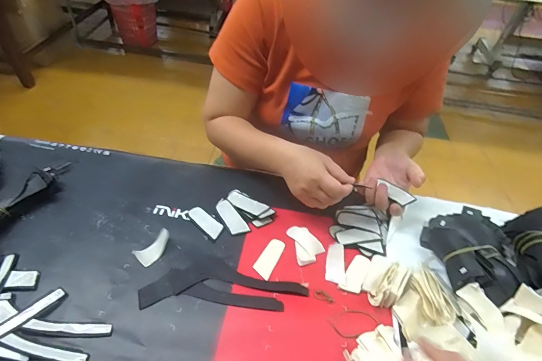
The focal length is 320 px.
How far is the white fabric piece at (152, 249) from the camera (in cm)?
47.7
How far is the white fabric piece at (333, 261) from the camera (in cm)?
48.5
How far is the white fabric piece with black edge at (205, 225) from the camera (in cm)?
52.9
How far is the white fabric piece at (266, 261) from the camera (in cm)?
48.9
